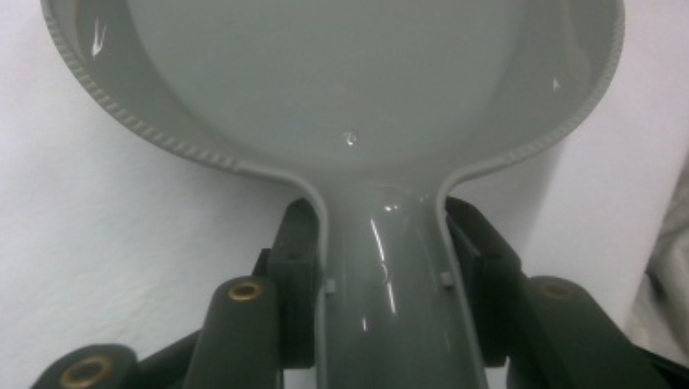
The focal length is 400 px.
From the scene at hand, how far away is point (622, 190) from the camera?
0.17 m

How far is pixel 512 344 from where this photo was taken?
0.07 meters

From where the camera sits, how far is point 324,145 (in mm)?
113

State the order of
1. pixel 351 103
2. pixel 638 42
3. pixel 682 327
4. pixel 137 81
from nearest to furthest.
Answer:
pixel 137 81 < pixel 351 103 < pixel 638 42 < pixel 682 327

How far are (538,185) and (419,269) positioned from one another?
107 millimetres

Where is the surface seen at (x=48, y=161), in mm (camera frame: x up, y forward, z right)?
(12, 140, -107)

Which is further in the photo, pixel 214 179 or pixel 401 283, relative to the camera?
pixel 214 179

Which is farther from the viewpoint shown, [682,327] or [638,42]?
[682,327]

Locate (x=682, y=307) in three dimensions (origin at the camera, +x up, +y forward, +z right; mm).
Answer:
(-71, 249, 213)

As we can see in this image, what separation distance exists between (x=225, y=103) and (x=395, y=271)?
0.229 ft

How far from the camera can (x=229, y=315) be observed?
0.06 meters

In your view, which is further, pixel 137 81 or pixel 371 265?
pixel 137 81

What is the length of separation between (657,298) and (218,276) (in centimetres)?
28.5

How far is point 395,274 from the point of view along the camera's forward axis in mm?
78

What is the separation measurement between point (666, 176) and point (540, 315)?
0.16 metres

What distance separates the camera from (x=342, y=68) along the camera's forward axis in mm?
126

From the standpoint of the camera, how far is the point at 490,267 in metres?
0.07

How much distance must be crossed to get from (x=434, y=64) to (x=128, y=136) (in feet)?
0.38

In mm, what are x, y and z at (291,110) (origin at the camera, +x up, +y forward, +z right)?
(25, 117, -16)

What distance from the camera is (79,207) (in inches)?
5.33

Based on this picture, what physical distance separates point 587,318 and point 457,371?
2.2 centimetres

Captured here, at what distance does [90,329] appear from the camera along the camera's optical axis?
0.12m

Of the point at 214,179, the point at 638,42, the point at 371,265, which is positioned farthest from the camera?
the point at 638,42
